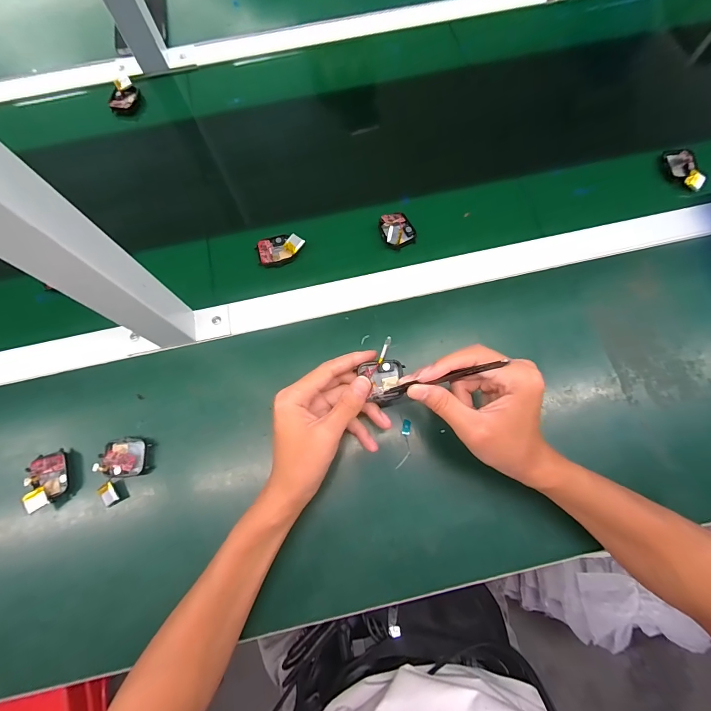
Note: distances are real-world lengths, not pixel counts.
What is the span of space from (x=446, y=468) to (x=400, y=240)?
0.268 m

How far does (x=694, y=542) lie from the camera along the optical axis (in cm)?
28.9

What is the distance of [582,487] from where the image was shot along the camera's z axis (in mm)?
292

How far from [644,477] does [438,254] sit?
32.3 cm

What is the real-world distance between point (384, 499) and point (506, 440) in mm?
139

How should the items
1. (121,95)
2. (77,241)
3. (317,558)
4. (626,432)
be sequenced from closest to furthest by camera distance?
(77,241), (317,558), (626,432), (121,95)

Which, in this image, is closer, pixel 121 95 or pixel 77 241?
pixel 77 241

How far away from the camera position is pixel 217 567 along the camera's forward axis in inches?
11.21

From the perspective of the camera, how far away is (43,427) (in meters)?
0.394

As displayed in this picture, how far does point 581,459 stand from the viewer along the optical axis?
1.180ft

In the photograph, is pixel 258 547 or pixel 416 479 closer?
pixel 258 547

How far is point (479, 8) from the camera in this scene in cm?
60.3

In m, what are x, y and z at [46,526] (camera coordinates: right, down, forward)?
(-0.308, 0.170, 0.353)

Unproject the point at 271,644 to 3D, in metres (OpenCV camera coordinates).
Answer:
(-0.123, 0.425, 0.521)

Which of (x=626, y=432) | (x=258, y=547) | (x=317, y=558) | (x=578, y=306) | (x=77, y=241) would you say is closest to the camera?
(x=77, y=241)

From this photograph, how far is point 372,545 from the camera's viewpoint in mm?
337

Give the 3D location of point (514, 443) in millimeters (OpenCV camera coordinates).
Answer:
(127, 70, 282)

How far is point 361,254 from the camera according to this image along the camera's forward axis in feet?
1.422

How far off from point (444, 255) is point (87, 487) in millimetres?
479

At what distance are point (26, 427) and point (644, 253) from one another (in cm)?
73.5

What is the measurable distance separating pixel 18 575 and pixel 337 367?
368 millimetres

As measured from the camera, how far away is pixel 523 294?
41.4 cm
